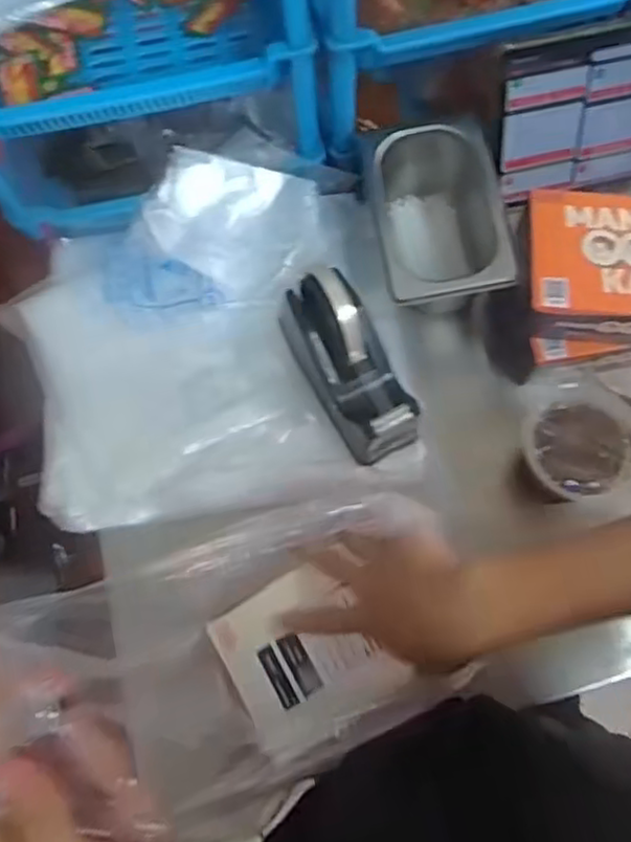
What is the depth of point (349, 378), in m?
0.552
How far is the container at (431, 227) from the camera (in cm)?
64.8
